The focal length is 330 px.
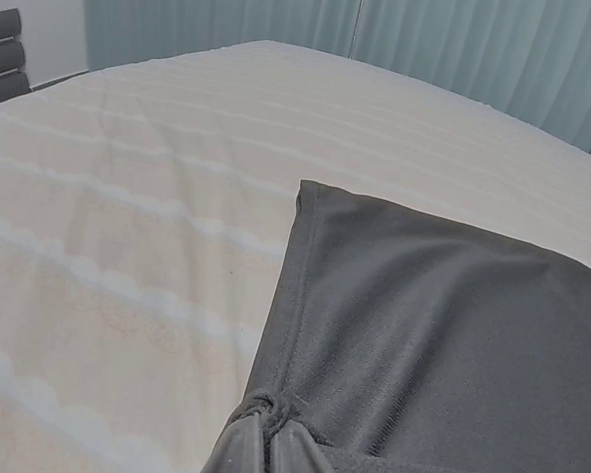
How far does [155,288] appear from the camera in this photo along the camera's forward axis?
0.577 ft

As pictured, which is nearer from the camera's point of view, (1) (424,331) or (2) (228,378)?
(2) (228,378)

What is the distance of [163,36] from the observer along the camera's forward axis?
1598 mm

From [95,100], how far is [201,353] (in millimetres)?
424

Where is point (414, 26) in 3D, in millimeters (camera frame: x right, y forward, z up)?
(540, 1290, 938)

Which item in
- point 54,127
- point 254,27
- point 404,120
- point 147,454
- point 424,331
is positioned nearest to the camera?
point 147,454

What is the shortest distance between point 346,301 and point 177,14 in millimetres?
1925

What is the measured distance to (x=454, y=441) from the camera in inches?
5.17

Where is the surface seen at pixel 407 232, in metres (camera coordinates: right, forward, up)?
(0.091, 0.259, 0.004)

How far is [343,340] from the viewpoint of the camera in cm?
16.9

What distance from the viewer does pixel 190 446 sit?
11.6 cm

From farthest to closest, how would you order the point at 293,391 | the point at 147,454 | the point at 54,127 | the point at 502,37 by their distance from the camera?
the point at 502,37 > the point at 54,127 > the point at 293,391 > the point at 147,454

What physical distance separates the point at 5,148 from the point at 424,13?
5.210 ft

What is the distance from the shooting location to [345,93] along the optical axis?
0.63 metres

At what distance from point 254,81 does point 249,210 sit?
1.447 feet

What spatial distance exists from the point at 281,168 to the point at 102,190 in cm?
16.5

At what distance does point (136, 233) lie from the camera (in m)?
0.21

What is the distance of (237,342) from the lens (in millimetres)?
161

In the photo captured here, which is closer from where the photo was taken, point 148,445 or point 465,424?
point 148,445

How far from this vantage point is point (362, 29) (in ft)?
4.46

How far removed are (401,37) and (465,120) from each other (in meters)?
0.87

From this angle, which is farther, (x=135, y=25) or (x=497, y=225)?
(x=135, y=25)

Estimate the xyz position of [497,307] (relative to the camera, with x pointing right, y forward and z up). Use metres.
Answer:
(0.149, 0.217, -0.050)
